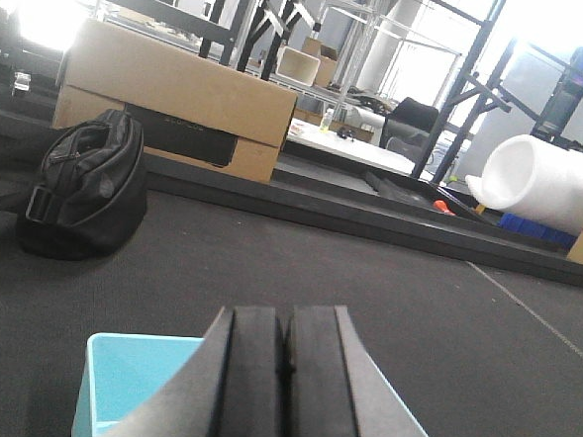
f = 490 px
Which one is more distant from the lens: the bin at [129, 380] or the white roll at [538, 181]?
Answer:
The white roll, I'd say.
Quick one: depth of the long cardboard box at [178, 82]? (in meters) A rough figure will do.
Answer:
Estimated at 1.01 m.
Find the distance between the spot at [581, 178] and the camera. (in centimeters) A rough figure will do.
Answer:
It's 164 cm away.
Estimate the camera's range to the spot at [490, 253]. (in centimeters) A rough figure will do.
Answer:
About 145 cm from the camera.
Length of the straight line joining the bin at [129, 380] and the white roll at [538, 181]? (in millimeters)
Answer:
Best guess: 1515 mm.
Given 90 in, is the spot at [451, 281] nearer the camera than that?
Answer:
yes
